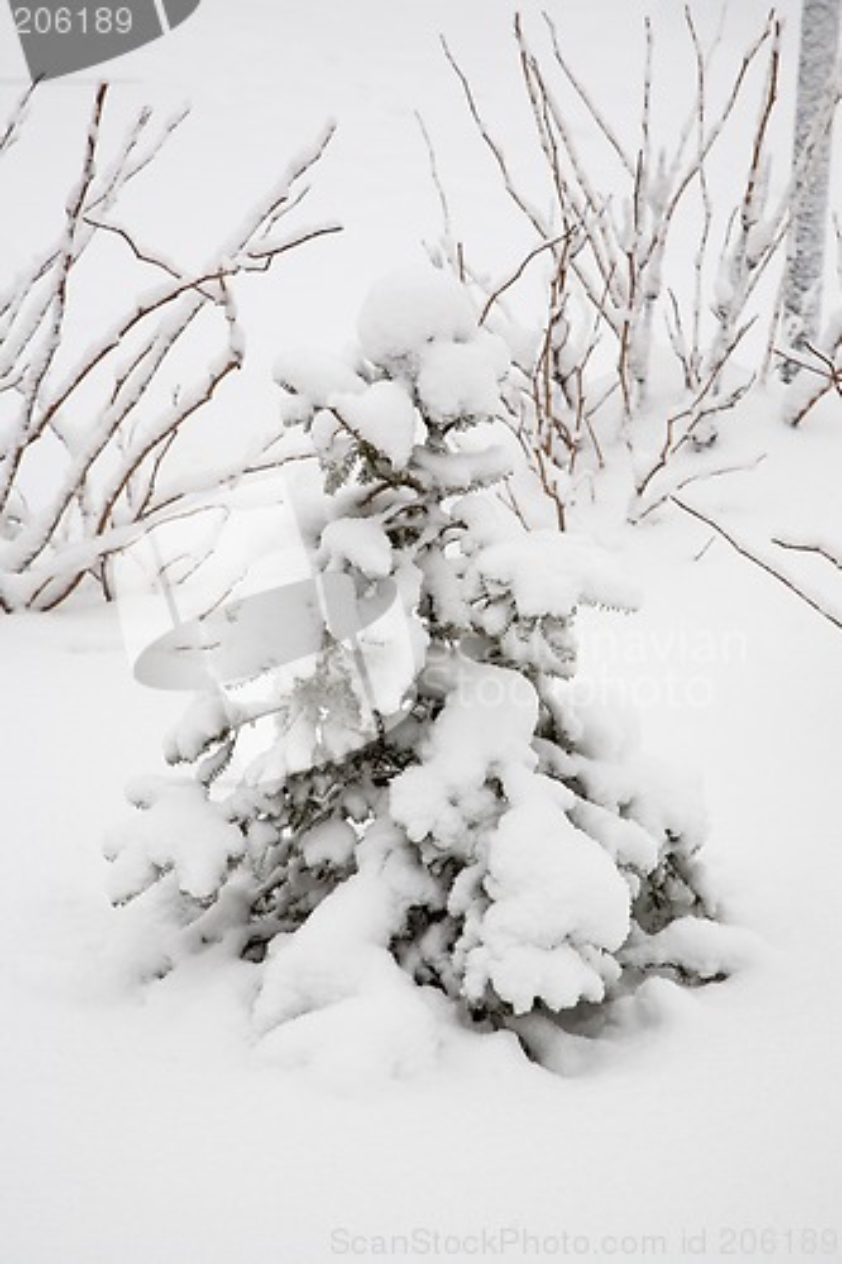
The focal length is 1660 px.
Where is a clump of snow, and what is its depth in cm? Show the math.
Location: (547, 911)
Opposite edges: (544, 784), (547, 1004)
Size in the image = √((547 − 544)² + (1004 − 784)²) = 220 px
Physical size ≈ 23.9 cm
Distance = focal length × physical size ÷ size in the image = 1660 × 23.9 ÷ 220 = 180.3 cm
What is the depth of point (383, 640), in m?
1.861
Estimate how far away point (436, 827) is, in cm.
186.3
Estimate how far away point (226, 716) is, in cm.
192.4
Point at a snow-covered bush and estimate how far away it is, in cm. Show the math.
Location: (421, 734)
Opposite edges: (398, 279), (458, 1007)
Size in the image = √((458 − 398)² + (1007 − 279)²) = 730 px
Physical size ≈ 83.5 cm
Distance = focal length × physical size ÷ size in the image = 1660 × 83.5 ÷ 730 = 189.9 cm
